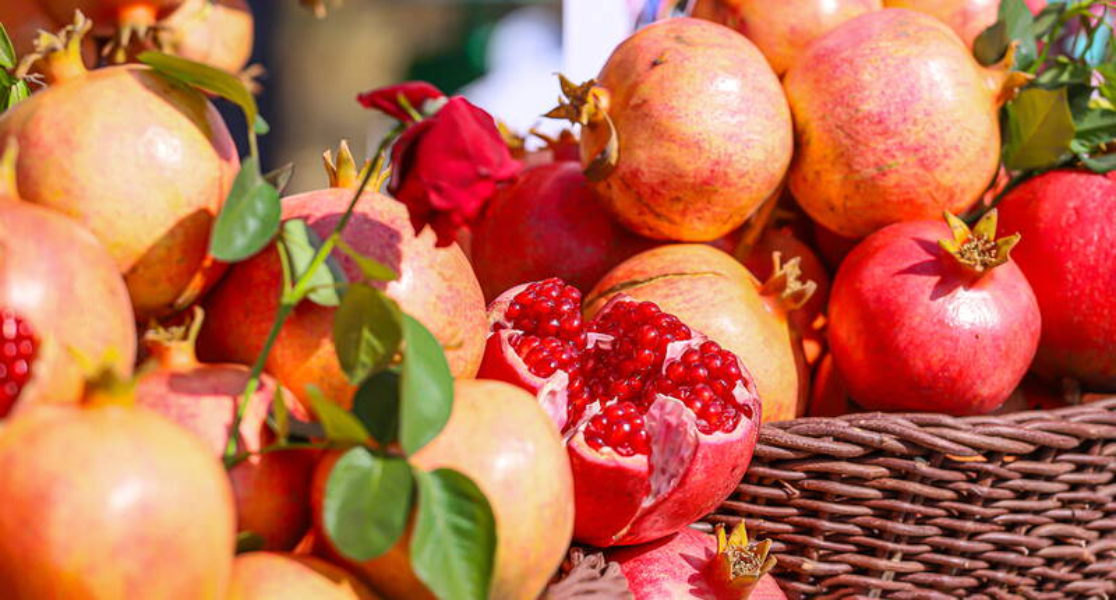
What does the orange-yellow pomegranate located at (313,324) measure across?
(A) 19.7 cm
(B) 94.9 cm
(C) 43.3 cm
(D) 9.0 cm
(D) 9.0 cm
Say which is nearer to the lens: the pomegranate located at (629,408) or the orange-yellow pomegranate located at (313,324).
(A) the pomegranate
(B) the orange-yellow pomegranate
(B) the orange-yellow pomegranate
